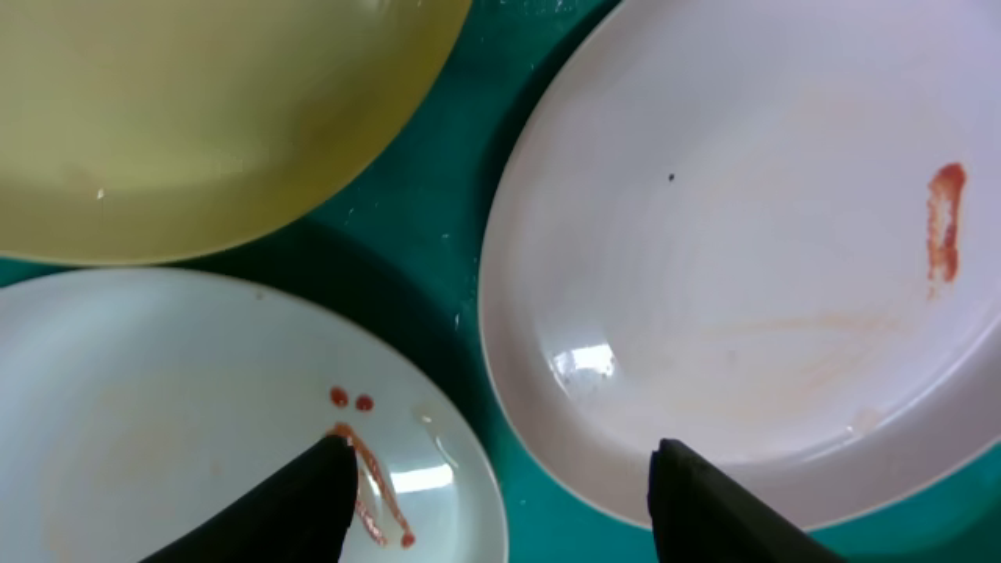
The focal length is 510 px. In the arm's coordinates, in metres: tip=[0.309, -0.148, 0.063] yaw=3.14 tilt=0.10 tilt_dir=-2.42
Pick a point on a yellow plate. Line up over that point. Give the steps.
Yellow plate: pixel (190, 110)
Where the gripper would land: (486, 337)
Offset right in the picture ≈ -0.071 m
Offset up in the picture ≈ 0.059 m
Picture right, in the arm's axes = (cos(yaw), sin(yaw)) = (cos(3.14), sin(3.14)) = (-1.000, 0.002)
Picture up, in the arm's axes = (-sin(yaw), cos(yaw)) = (-0.002, -1.000)
Move = offset right * picture right + offset up * picture up = -0.071 * (-1.000, 0.002) + 0.059 * (-0.002, -1.000) = (0.071, -0.059) m
New position = tip + move = (0.309, -0.148) + (0.071, -0.059) = (0.380, -0.207) m
Length of the move = sqrt(0.071^2 + (-0.059)^2) = 0.092 m
Lined up to begin with (within 0.02 m)? 0.092 >= 0.02, so no
